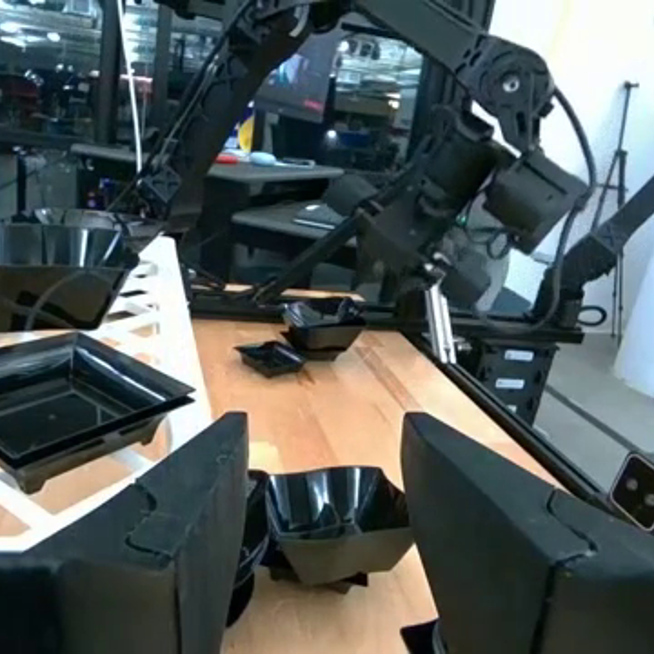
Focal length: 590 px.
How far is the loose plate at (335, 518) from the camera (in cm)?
34.9
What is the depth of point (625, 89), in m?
2.966
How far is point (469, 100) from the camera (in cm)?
52.4
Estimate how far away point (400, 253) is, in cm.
56.5
